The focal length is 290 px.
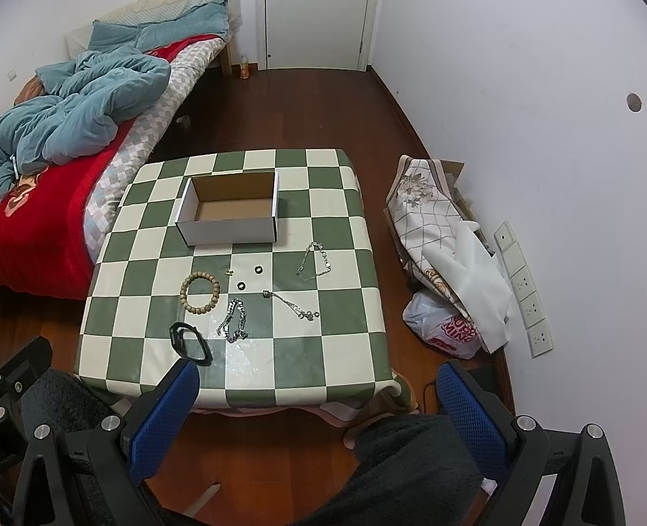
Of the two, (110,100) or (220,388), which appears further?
(110,100)

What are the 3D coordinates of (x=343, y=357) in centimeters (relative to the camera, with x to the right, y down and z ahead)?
(3.1, 14.4, 42.2)

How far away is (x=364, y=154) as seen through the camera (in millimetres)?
1421

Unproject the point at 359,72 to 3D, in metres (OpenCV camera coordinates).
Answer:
(0.325, -1.686, 2.112)

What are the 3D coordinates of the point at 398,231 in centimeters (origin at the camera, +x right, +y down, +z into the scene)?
(24.7, -10.5, 91.2)

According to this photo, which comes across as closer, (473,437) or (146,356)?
(473,437)

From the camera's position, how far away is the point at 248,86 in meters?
1.83

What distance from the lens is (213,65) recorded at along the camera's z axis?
1914mm

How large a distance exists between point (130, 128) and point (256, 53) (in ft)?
5.77

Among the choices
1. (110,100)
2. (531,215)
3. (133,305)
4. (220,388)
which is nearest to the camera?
(220,388)

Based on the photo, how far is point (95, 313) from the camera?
16.25 inches

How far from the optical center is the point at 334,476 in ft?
2.15

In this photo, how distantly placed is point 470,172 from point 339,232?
774mm

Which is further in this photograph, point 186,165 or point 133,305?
point 186,165

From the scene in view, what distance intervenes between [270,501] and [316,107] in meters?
2.00

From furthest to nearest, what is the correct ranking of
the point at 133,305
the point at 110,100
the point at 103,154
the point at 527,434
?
the point at 103,154 → the point at 110,100 → the point at 133,305 → the point at 527,434

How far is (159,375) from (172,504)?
1.986 feet

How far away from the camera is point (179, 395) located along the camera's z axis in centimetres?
8.4

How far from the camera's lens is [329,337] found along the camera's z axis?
438mm

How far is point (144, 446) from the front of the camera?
0.06 m

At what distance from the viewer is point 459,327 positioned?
73.6 centimetres

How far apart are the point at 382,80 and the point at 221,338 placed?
7.254 ft

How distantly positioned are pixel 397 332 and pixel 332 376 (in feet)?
1.85
